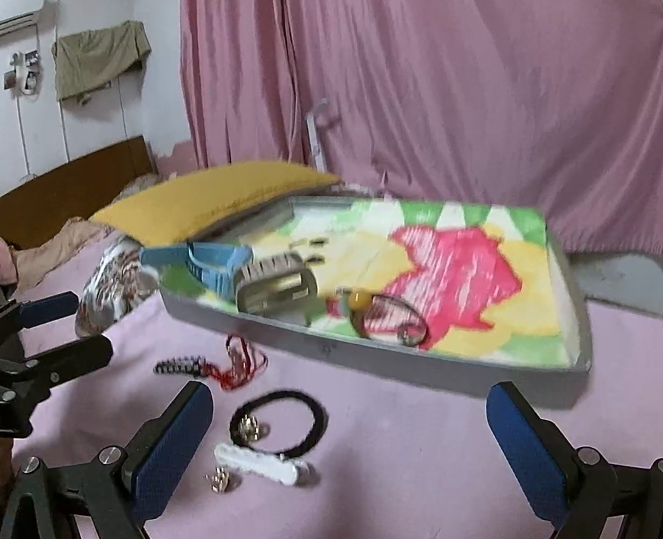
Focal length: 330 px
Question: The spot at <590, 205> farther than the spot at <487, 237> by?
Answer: roughly 0.592 m

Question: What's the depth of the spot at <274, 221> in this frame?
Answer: roughly 0.438 m

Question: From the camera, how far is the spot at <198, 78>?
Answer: roughly 1.607 m

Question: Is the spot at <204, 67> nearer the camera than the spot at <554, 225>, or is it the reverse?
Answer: the spot at <554, 225>

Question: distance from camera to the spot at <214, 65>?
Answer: roughly 1.509 m

